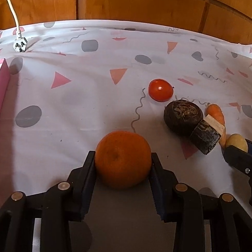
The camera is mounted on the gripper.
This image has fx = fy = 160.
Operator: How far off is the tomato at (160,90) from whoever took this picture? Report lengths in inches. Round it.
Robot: Somewhere near 7 in.
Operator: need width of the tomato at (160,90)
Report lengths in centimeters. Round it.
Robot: About 3 cm.
